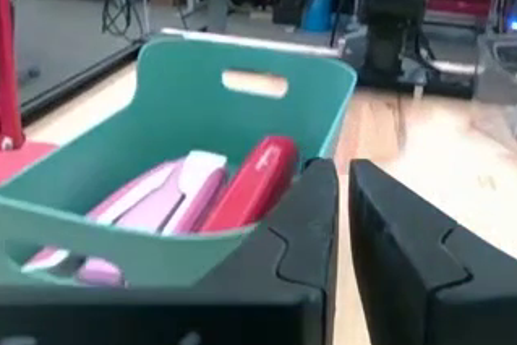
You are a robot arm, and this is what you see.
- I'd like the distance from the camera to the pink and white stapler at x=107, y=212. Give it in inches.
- 13.7 inches
